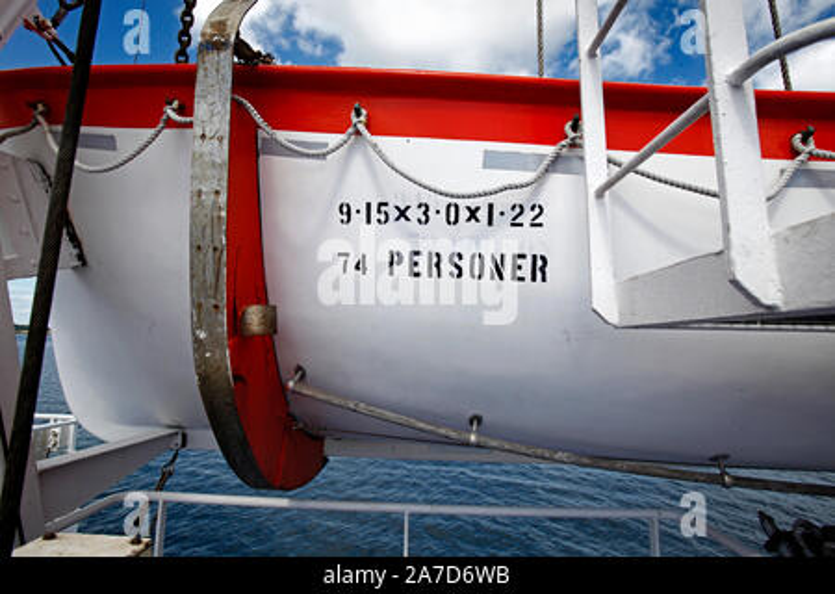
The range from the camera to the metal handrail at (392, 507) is 94 in.
